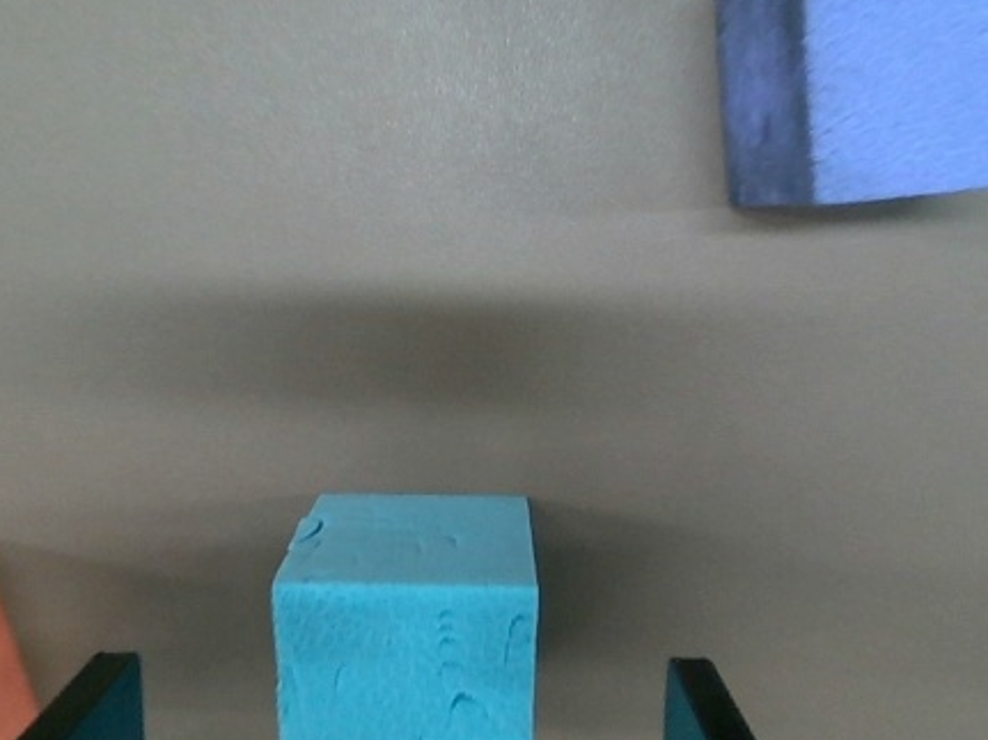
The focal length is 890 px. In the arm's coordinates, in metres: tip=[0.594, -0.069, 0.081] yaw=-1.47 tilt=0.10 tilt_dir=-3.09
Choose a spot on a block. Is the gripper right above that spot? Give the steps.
Block: pixel (402, 594)
Spot straight below the gripper: (416, 601)
Offset right in the picture: about -0.004 m
Offset up in the picture: about 0.001 m
Picture right, in the arm's axes = (cos(yaw), sin(yaw)) = (cos(-1.47), sin(-1.47)) = (0.101, -0.995)
Picture up, in the arm's axes = (-sin(yaw), cos(yaw)) = (0.995, 0.101)
Move = offset right * picture right + offset up * picture up = -0.004 * (0.101, -0.995) + 0.001 * (0.995, 0.101) = (0.001, 0.004) m
Goal = tip + move = (0.594, -0.069) + (0.001, 0.004) = (0.595, -0.065) m
Distance to move = sqrt(0.001^2 + 0.004^2) = 0.004 m
Lined up (within 0.02 m)? 0.004 < 0.02, so yes
